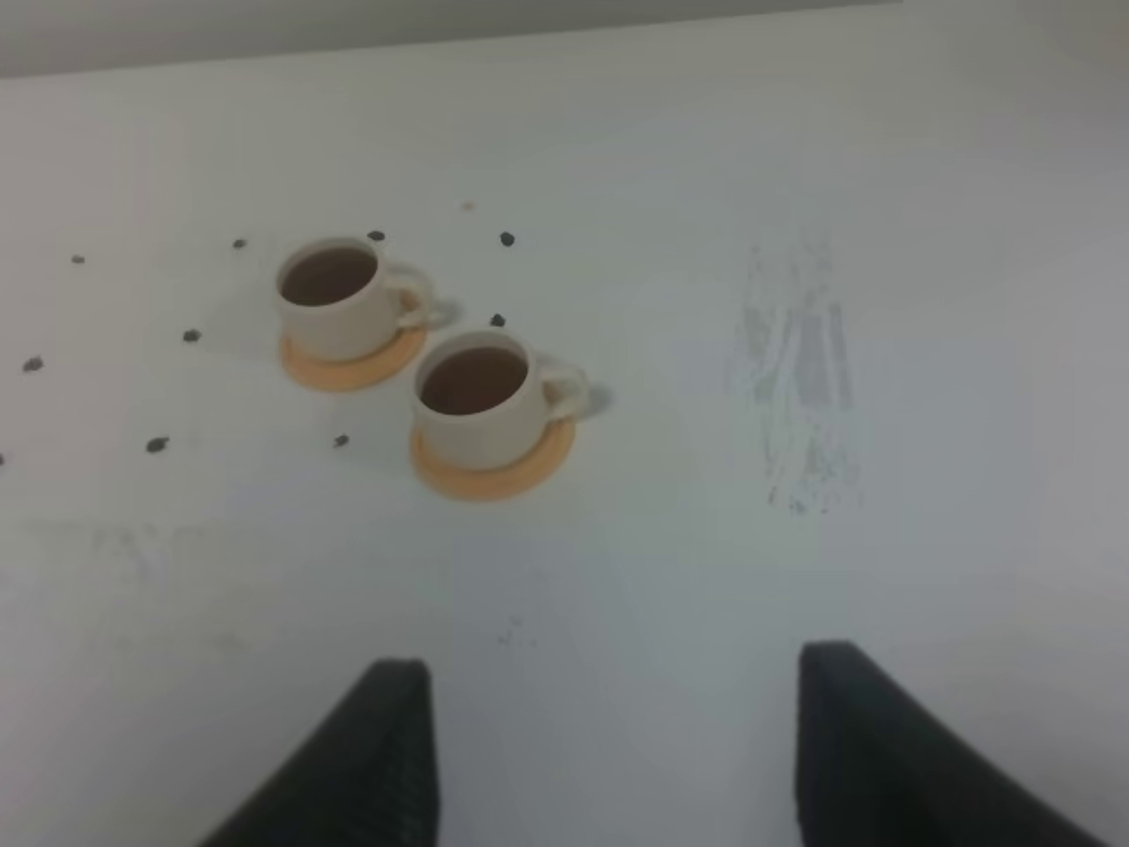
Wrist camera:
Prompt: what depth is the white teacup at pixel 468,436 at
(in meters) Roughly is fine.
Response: 0.43 meters.

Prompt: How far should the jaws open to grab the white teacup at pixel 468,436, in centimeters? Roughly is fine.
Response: 6 centimeters.

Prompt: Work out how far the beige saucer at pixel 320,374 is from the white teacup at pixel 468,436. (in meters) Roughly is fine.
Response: 0.11 meters.

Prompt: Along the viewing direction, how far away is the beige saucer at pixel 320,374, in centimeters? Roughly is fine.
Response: 51 centimeters.

